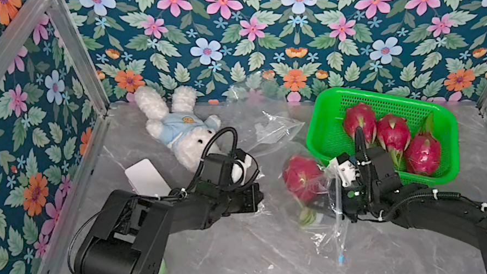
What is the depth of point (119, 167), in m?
1.084
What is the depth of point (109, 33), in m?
1.062
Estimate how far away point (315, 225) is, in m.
0.904
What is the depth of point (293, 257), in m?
0.921
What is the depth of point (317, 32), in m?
1.072
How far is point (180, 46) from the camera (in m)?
1.097
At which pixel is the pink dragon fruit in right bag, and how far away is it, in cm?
(394, 131), 104.5 cm
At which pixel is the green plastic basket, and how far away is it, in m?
(327, 135), 1.140 m
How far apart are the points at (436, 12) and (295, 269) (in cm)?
72.8
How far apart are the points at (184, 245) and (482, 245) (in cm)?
65.6
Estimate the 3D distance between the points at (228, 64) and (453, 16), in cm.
61.4
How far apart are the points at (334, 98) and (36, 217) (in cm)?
81.2
